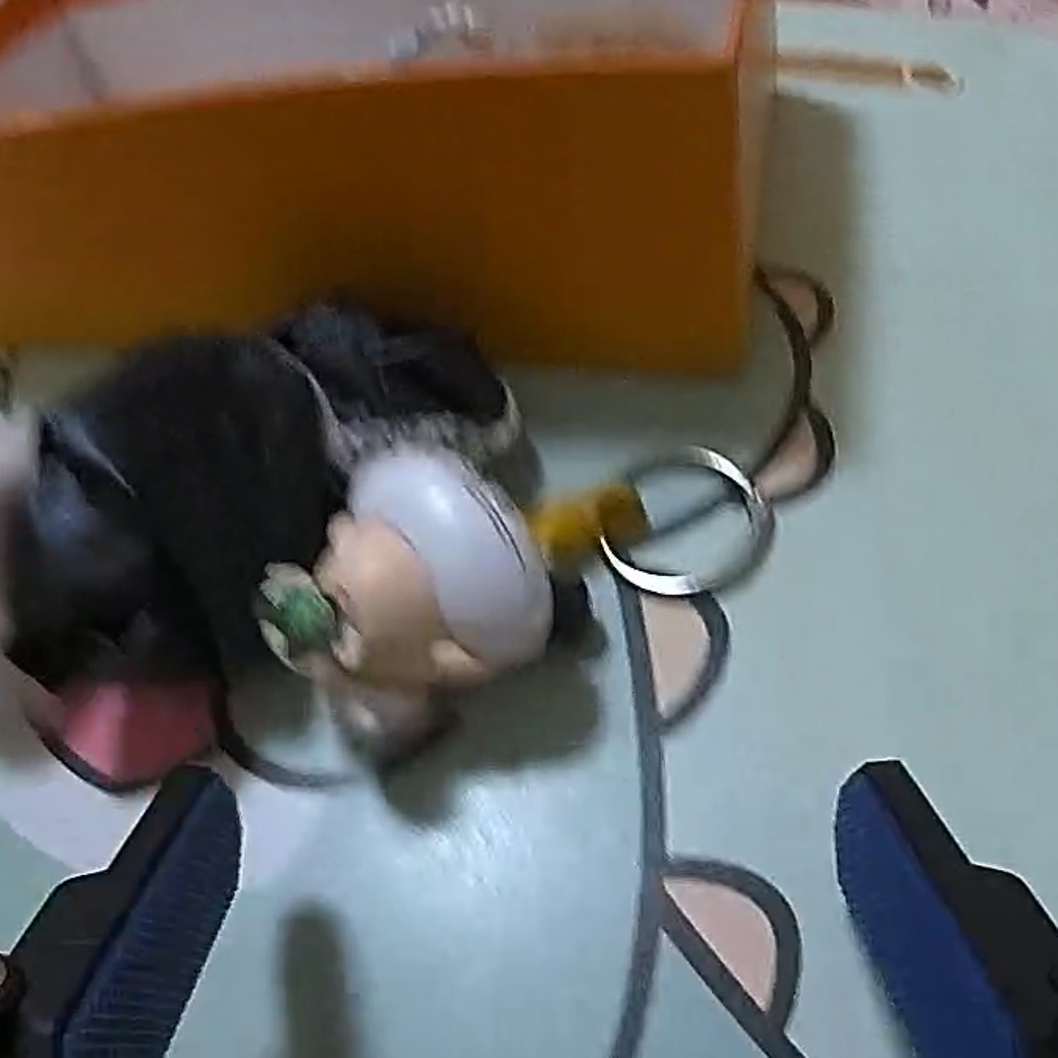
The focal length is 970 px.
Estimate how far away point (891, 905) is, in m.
0.095
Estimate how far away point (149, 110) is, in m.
0.162
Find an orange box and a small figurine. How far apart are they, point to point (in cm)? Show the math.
Orange box: at (193, 125), depth: about 16.4 cm
Small figurine: at (428, 592), depth: about 13.3 cm
Offset across the image: about 9.8 cm
Depth offset = 16.4 - 13.3 = 3.1 cm
Straight-line distance = sqrt(offset across the image^2 + depth offset^2) = sqrt(9.8^2 + 3.1^2) = 10.3 cm
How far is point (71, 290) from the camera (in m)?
0.209
